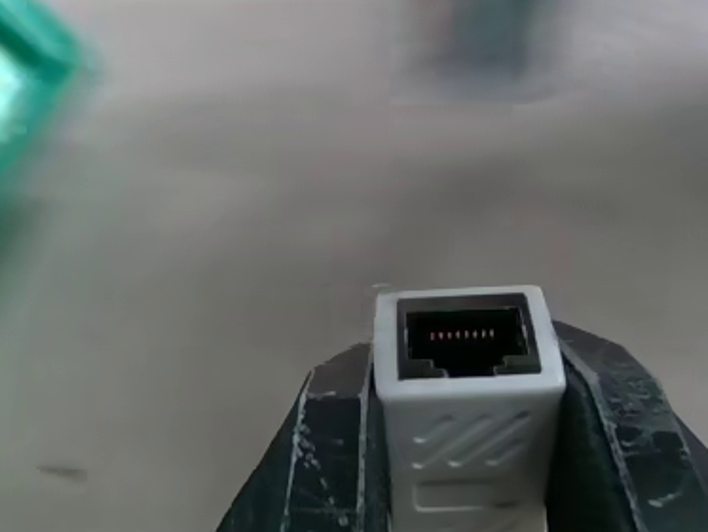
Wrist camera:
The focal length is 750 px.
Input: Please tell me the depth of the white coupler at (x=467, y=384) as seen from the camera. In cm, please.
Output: ~7.8 centimetres
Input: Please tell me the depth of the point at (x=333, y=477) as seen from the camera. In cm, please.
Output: ~6.6 centimetres
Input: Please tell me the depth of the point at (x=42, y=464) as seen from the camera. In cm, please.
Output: ~10.9 centimetres
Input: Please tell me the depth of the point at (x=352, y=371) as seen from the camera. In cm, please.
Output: ~8.1 centimetres
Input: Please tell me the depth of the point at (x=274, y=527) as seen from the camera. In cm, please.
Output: ~6.3 centimetres
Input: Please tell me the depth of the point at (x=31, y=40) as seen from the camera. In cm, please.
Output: ~15.3 centimetres
